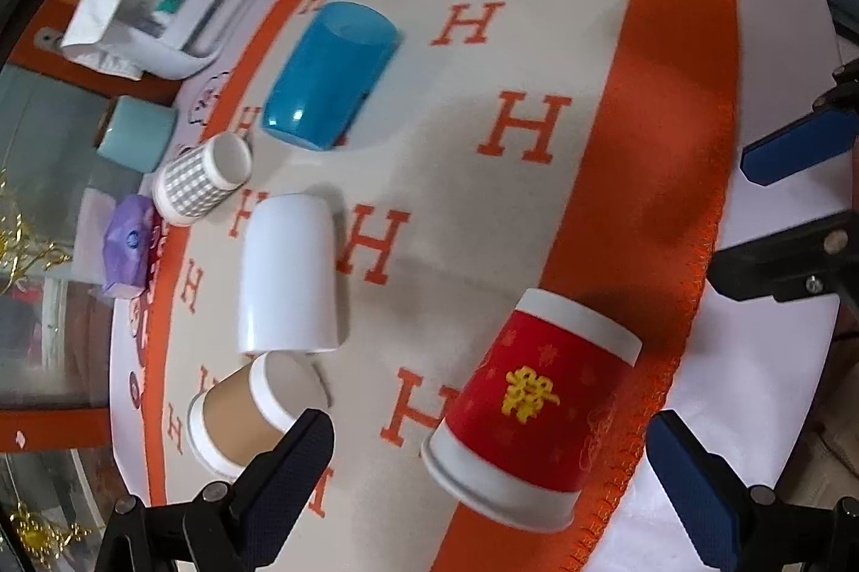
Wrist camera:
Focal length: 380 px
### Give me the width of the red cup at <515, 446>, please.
2.1 inches

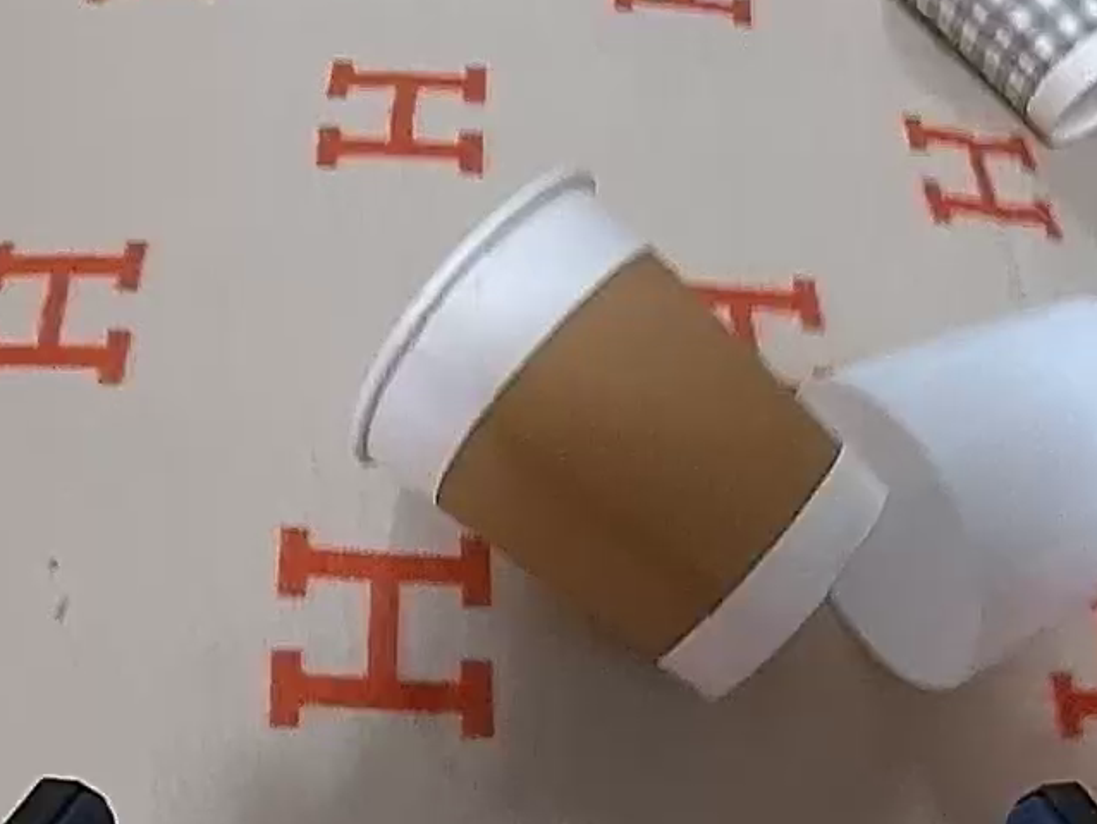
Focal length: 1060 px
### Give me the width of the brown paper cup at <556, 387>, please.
2.2 inches

